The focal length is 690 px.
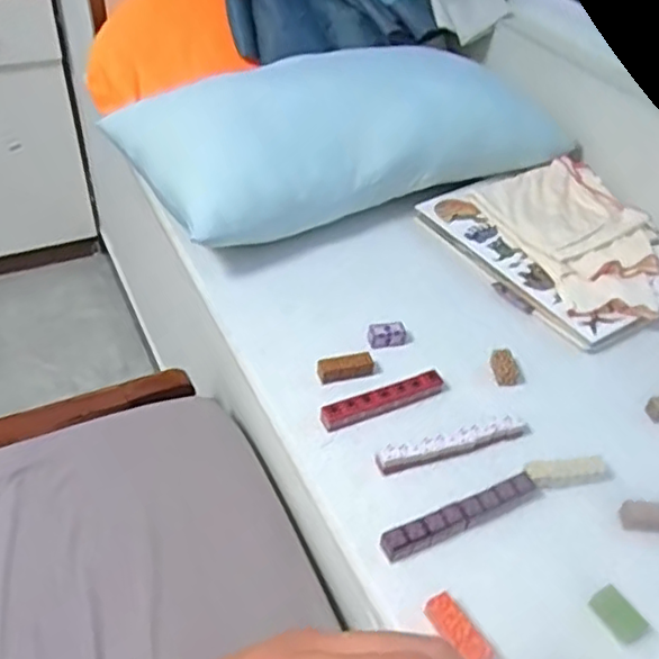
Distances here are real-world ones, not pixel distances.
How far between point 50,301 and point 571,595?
189.0 centimetres

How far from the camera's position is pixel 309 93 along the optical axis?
1048mm

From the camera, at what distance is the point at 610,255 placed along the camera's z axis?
94.0 cm

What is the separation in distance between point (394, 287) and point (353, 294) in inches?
2.19

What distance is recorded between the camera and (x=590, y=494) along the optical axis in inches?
27.56

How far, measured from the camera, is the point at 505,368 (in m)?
0.82

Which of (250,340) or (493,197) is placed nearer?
(250,340)

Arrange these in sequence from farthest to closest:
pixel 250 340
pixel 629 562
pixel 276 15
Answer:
1. pixel 276 15
2. pixel 250 340
3. pixel 629 562

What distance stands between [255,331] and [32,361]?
1323 mm

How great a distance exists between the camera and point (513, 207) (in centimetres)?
104.3

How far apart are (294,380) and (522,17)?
35.26 inches

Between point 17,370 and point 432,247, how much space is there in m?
1.37

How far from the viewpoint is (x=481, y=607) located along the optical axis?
1.980 ft

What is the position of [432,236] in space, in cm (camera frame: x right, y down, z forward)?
(15.2, -13.7, 102.6)

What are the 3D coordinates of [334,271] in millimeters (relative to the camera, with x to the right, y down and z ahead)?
(7, -79, 951)

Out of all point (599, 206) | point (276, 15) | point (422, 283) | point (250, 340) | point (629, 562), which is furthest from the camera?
point (276, 15)

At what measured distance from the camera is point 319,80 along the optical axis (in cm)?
106.7

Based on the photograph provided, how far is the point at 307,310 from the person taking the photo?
89.3 cm

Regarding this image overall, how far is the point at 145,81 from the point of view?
1.32m

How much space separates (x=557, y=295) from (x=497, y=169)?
0.29 m

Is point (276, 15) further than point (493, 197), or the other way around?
point (276, 15)

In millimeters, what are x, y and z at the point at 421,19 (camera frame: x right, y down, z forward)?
(169, -571, 1278)

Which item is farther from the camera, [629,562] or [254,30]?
[254,30]
